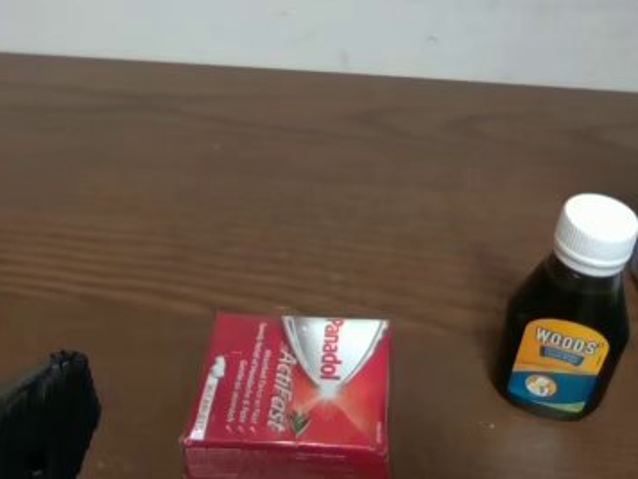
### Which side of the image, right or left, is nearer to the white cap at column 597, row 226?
Right

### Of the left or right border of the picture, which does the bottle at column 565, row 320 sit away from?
Left

